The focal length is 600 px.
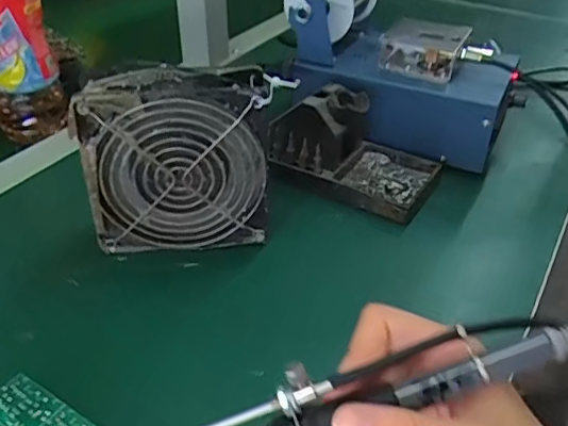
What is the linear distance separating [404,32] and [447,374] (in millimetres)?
384

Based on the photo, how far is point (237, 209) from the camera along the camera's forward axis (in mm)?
418

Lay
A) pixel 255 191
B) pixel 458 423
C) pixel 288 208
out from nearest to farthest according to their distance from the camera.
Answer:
pixel 458 423, pixel 255 191, pixel 288 208

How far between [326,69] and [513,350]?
1.138ft

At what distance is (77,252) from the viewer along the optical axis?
44.0 centimetres

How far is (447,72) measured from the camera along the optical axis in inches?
20.47

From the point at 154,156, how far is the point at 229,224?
0.236 feet

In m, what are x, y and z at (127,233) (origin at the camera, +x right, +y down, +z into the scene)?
(-0.109, 0.014, 0.420)

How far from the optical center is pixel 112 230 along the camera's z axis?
1.371 feet

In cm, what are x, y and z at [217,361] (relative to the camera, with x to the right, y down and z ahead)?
(-4.6, 10.3, 42.1)

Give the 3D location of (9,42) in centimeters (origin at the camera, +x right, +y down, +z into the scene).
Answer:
(-23.4, -14.6, 51.6)

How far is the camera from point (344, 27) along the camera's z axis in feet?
1.77

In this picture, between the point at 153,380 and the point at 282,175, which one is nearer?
the point at 153,380

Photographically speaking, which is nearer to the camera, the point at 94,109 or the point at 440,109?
the point at 94,109

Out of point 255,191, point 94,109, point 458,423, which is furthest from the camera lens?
point 255,191

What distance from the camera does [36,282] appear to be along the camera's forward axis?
441 mm

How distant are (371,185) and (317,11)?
6.13 inches

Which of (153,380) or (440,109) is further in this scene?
(440,109)

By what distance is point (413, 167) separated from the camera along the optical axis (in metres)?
0.51

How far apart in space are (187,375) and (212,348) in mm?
26

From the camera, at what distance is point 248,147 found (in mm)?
391

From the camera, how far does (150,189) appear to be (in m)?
0.40

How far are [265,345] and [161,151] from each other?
151 millimetres
